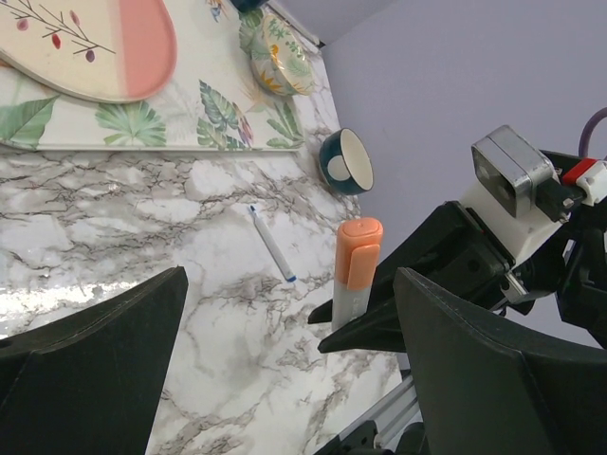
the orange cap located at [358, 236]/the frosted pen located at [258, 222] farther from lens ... frosted pen
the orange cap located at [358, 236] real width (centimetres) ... 2.2
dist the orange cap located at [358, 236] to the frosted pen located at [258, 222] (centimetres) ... 29.6
